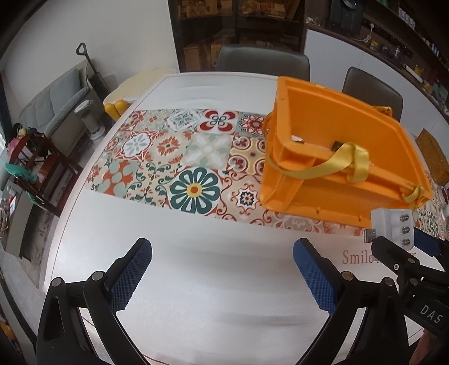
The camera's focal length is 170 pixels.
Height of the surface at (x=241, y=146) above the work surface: 0.0 cm
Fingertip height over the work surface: 12.7 cm
